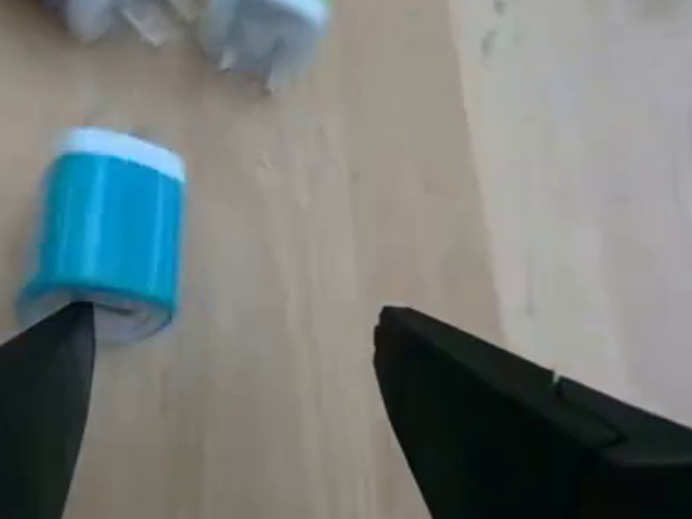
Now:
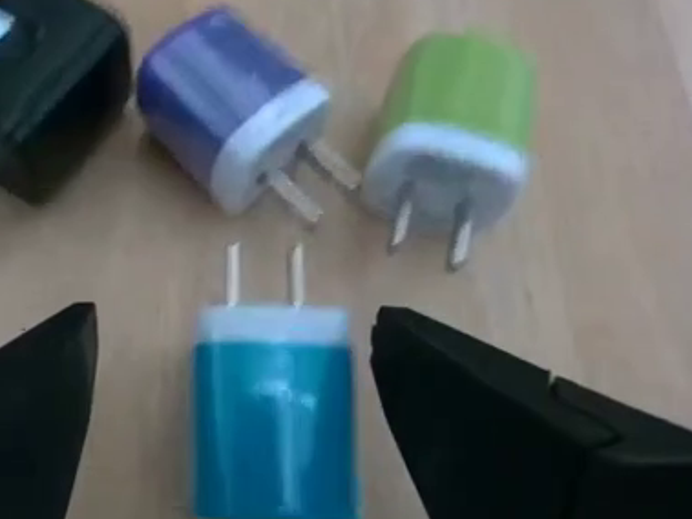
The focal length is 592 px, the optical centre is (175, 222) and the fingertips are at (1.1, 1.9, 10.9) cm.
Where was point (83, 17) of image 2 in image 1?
out of view
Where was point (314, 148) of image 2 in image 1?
out of view
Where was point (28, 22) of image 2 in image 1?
out of view
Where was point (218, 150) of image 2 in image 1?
out of view
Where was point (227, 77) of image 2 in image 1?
out of view
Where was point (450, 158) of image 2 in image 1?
[270, 1]
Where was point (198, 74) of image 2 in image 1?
out of view
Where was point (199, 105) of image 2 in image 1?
out of view
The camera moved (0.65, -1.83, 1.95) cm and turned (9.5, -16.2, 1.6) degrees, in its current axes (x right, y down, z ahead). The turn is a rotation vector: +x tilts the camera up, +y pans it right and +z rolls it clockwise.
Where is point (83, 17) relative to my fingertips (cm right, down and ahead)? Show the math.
In image 1: out of view, so can't triangulate
Estimated depth ≈ 12.3 cm
Right of the camera = (x − centre x) × depth / focal length = (83 − 175) × 12.3 / 592 = -1.9 cm
Down from the camera = (y − centre y) × depth / focal length = (17 − 222) × 12.3 / 592 = -4.3 cm
Offset = (right, down, depth) − fingertips = (-1.9, -4.3, 12.3) − (1.1, 1.9, 10.9) = (-3.0, -6.2, 1.4) cm
Would the fingertips close on that exact spot? no
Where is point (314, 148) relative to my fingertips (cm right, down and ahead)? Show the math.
In image 1: out of view, so can't triangulate
Estimated depth ≈ 13.1 cm
Right of the camera = (x − centre x) × depth / focal length = (314 − 175) × 13.1 / 592 = 3.1 cm
Down from the camera = (y − centre y) × depth / focal length = (148 − 222) × 13.1 / 592 = -1.6 cm
Offset = (right, down, depth) − fingertips = (3.1, -1.6, 13.1) − (1.1, 1.9, 10.9) = (2.0, -3.5, 2.2) cm
Would the fingertips close on that exact spot? no
